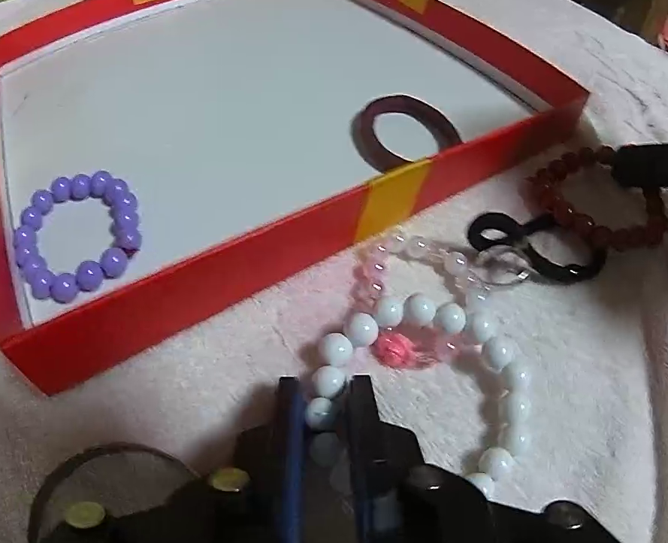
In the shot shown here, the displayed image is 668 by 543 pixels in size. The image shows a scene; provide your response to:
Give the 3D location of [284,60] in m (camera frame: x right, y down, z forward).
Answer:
(-0.026, -0.115, 0.231)

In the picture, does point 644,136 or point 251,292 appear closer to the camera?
point 251,292

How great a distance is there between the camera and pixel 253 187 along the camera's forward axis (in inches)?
6.65

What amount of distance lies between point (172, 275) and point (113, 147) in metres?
0.104

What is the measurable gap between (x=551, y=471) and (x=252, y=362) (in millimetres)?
95

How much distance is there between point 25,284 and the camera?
13.1 cm

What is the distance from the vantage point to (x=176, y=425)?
0.389 ft

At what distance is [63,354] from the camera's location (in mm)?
107

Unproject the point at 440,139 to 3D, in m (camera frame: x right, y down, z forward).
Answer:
(0.048, -0.058, 0.196)

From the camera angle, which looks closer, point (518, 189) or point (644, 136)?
point (518, 189)

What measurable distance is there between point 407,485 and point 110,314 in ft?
0.270

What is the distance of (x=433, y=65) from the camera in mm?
243

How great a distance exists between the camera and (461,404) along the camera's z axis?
12.8 cm

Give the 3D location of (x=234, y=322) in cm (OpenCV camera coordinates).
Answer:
(-3.0, 1.6, 13.9)

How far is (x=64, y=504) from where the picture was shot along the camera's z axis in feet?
0.331

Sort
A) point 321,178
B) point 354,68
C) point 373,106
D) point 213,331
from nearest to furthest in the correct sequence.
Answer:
point 213,331 < point 321,178 < point 373,106 < point 354,68

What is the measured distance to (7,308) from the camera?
0.114m

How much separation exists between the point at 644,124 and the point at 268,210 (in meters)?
0.256

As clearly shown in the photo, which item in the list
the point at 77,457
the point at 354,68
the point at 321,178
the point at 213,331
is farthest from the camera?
the point at 354,68

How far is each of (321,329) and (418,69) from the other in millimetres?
170

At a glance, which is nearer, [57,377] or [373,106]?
[57,377]

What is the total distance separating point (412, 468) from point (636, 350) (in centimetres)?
11.2

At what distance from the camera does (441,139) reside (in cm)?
19.6
